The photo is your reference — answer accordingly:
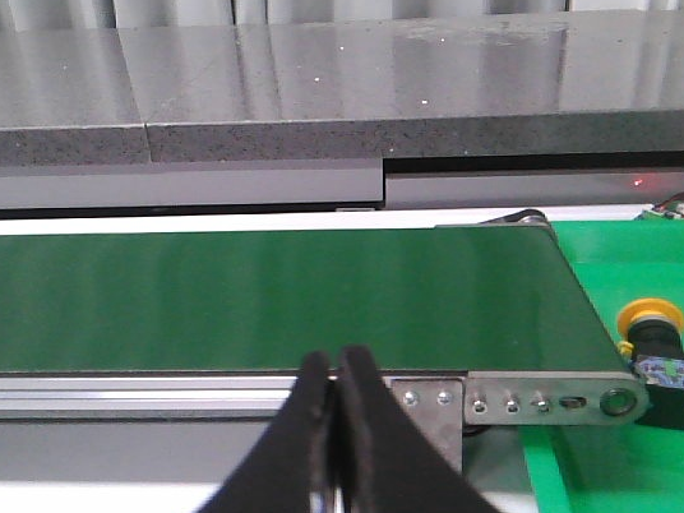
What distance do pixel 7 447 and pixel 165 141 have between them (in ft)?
1.025

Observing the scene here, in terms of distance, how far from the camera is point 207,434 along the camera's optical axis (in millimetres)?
369

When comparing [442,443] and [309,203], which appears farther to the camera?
[309,203]

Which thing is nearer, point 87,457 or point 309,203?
point 87,457

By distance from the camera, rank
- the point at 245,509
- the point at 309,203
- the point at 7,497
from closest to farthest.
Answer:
the point at 245,509 < the point at 7,497 < the point at 309,203

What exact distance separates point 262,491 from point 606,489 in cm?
30.0

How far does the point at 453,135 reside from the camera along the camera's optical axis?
57.7 cm

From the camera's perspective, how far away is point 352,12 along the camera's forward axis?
1.140 m

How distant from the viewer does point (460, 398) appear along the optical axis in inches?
11.79

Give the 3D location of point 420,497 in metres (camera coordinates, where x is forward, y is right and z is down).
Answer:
(0.070, 0.009, 0.026)

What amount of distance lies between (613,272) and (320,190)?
10.87 inches

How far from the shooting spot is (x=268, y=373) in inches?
12.07

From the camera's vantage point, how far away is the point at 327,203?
2.082 feet

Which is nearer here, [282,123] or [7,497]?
[7,497]

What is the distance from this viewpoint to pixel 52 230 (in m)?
0.604

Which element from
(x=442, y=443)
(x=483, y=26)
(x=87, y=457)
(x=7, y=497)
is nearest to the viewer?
(x=442, y=443)

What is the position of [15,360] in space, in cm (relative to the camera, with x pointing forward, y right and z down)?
(31.7, -16.3, 5.2)

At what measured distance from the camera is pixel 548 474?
299mm

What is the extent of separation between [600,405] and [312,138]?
0.369 metres

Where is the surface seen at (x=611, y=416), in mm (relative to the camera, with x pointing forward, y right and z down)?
(299, 124, 74)

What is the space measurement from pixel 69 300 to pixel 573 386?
0.903 ft

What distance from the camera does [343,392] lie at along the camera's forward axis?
96 millimetres

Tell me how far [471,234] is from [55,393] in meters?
0.264
